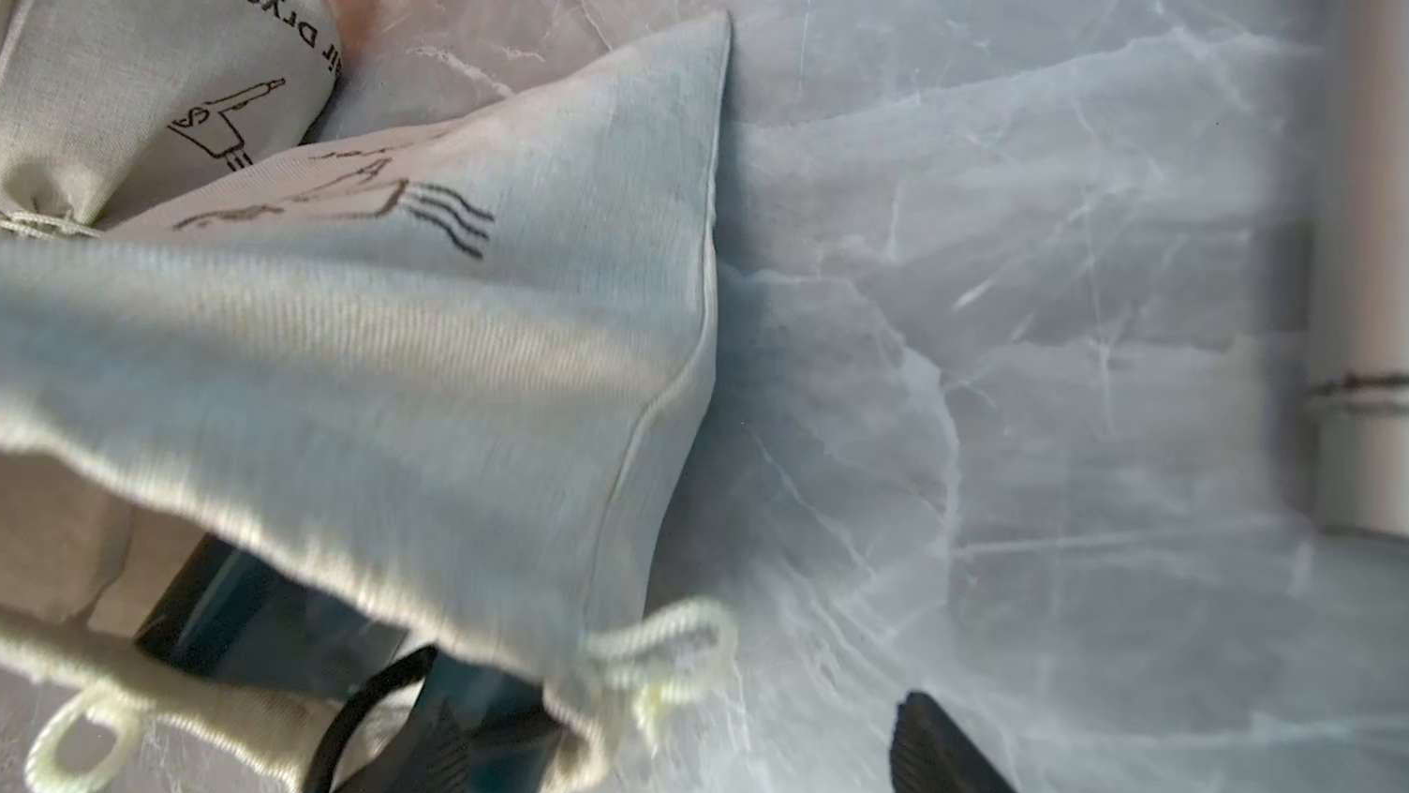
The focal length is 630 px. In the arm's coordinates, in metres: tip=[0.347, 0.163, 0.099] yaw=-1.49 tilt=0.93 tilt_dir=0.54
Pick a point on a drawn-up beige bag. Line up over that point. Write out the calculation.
Drawn-up beige bag: pixel (130, 24)
Where the gripper would land: (847, 680)
Offset right in the picture ≈ -0.296 m
Offset up in the picture ≈ 0.261 m
Picture right, in the arm's axes = (cos(yaw), sin(yaw)) = (cos(-1.49), sin(-1.49)) = (0.081, -0.997)
Picture up, in the arm's axes = (-sin(yaw), cos(yaw)) = (0.997, 0.081)
Move = offset right × picture right + offset up × picture up = -0.296 × (0.081, -0.997) + 0.261 × (0.997, 0.081) = (0.236, 0.316) m
Goal = tip + move = (0.347, 0.163) + (0.236, 0.316) = (0.583, 0.479) m
Distance to move = √(0.236² + 0.316²) = 0.394 m
Already lined up (within 0.02 m)? 0.394 ≥ 0.02, so no
